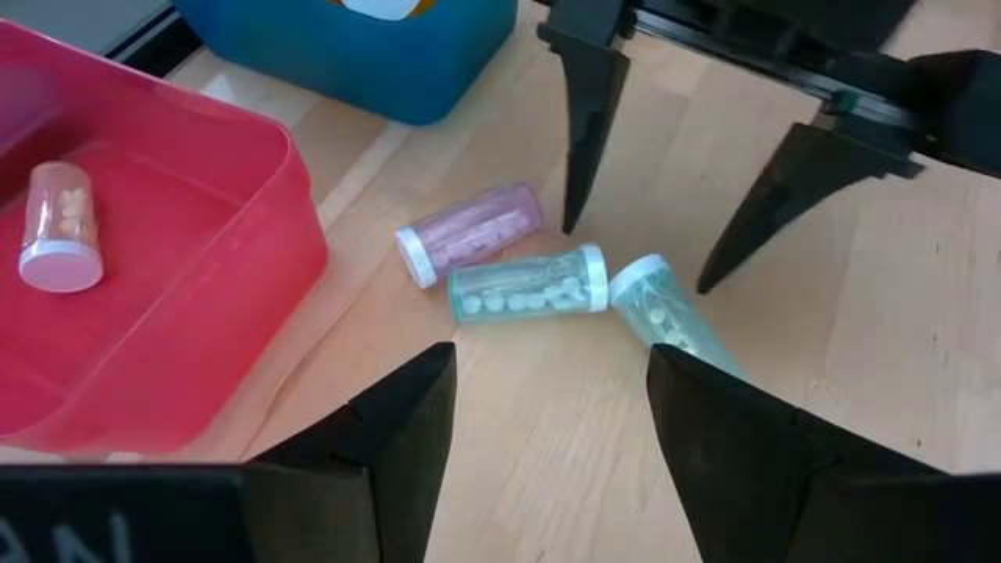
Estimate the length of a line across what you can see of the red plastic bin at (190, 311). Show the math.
Actual span ≈ 14.4 cm
Edge pixels: (163, 82), (163, 451)
Span in pixels = 451 - 82 = 369 px
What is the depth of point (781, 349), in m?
0.209
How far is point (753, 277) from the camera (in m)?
0.227
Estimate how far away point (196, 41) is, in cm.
31.5
